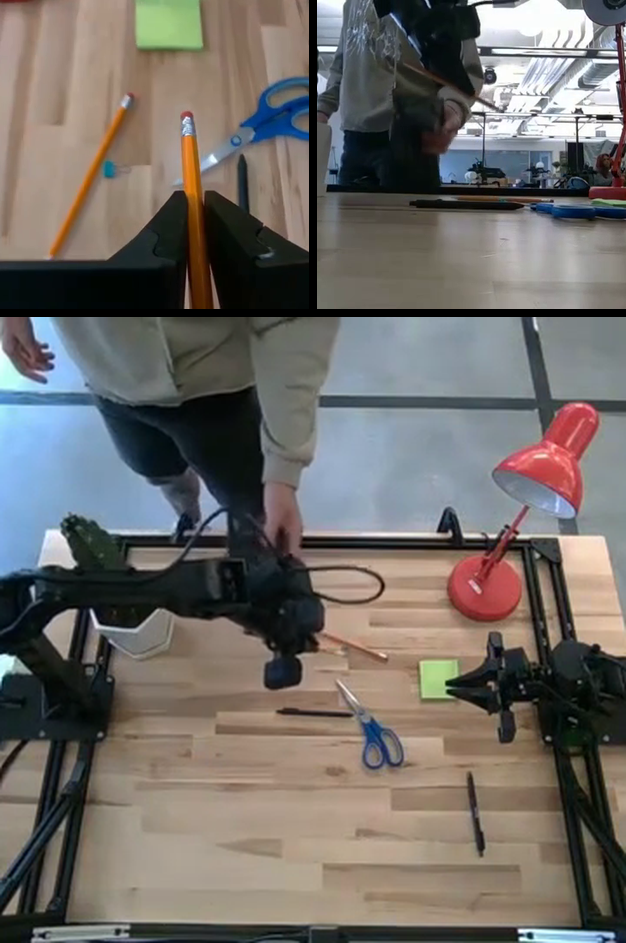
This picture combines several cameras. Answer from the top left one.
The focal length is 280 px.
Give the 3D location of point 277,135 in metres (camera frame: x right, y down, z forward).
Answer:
(0.132, -0.021, 0.287)

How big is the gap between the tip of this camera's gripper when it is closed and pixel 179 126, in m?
0.195

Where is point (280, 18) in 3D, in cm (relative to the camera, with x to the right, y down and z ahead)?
(15.6, -16.8, 33.2)

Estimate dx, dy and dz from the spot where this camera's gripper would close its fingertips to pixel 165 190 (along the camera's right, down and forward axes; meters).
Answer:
(-0.007, 0.016, 0.168)

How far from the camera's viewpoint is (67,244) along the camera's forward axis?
266 millimetres

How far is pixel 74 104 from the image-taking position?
31.0cm

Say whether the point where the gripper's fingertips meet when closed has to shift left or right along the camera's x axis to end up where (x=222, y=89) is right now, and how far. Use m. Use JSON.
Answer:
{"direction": "right", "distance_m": 0.058}

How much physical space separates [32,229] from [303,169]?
0.275 m

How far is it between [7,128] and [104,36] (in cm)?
15.2

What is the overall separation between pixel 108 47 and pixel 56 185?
169mm

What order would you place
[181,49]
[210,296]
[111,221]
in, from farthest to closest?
1. [181,49]
2. [111,221]
3. [210,296]

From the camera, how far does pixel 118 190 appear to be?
27.9 centimetres

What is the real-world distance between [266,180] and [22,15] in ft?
1.132

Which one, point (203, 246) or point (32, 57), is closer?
point (203, 246)

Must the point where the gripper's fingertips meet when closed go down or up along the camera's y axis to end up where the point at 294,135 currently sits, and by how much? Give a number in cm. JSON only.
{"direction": "up", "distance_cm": 4.0}

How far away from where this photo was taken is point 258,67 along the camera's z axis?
1.028 ft

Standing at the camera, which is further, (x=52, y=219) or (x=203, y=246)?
(x=52, y=219)

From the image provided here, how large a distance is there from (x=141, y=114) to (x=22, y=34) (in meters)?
0.177

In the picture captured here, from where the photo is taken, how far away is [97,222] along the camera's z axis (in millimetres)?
271

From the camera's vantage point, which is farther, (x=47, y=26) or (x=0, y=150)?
(x=47, y=26)

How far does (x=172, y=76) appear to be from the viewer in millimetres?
315

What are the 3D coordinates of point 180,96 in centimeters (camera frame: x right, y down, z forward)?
(2.9, -6.4, 30.7)

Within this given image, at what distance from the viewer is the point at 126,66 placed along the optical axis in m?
0.321

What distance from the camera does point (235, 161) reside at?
0.925ft

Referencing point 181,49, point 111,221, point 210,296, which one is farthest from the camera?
point 181,49

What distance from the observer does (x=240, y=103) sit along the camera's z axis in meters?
0.301

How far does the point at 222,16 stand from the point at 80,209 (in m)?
0.280
